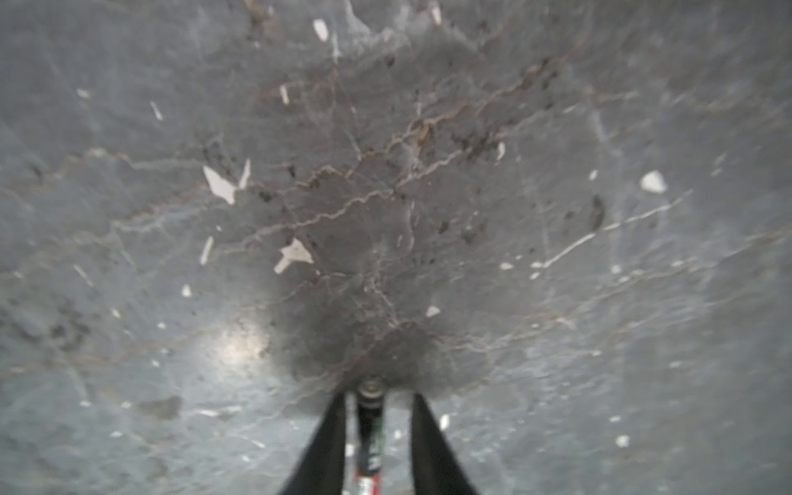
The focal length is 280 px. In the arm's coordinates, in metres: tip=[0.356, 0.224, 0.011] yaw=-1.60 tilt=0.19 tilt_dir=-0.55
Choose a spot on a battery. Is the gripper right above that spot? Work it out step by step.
Battery: pixel (369, 394)
Spot straight below the gripper: (376, 405)
Gap right in the image ≈ -0.002 m
Gap up in the image ≈ 0.004 m
Image right, in the arm's axes = (cos(yaw), sin(yaw)) = (cos(-1.60), sin(-1.60)) = (-0.029, -1.000)
Image up, in the arm's axes = (-sin(yaw), cos(yaw)) = (1.000, -0.029)
Move = gap right × image right + gap up × image up = -0.002 × (-0.029, -1.000) + 0.004 × (1.000, -0.029) = (0.004, 0.002) m
Target = tip + move = (0.356, 0.224) + (0.004, 0.002) = (0.360, 0.226) m
Distance to move = √(0.004² + 0.002²) = 0.004 m
Lined up (within 0.02 m)? 0.004 < 0.02, so yes
